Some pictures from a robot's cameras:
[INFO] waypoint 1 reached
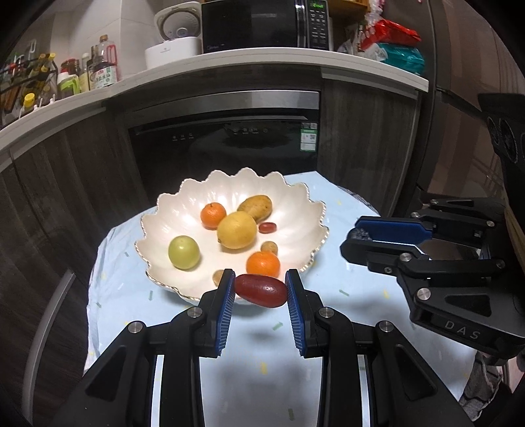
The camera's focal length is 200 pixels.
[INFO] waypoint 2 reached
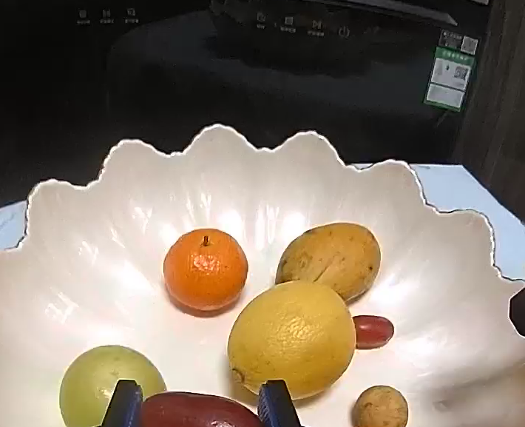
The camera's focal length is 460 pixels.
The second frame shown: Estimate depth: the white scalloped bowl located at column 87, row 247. roughly 0.238 m
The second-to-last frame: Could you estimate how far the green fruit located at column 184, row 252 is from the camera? roughly 0.262 m
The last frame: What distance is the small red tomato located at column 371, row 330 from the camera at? roughly 0.242 m
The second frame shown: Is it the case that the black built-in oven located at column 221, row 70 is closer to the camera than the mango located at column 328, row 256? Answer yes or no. no
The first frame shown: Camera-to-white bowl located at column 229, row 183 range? roughly 0.396 m
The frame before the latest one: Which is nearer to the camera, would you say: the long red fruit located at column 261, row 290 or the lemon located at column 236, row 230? the long red fruit
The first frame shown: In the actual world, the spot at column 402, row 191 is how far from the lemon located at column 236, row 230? roughly 0.633 m
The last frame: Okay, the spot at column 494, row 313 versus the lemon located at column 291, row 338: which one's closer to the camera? the lemon located at column 291, row 338
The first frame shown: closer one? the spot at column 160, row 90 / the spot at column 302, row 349 the spot at column 302, row 349
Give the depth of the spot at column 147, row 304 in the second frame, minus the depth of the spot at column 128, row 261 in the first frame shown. -0.046 m
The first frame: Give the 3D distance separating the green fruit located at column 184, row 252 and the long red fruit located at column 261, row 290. roughly 0.186 m
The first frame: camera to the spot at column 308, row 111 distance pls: roughly 0.466 m
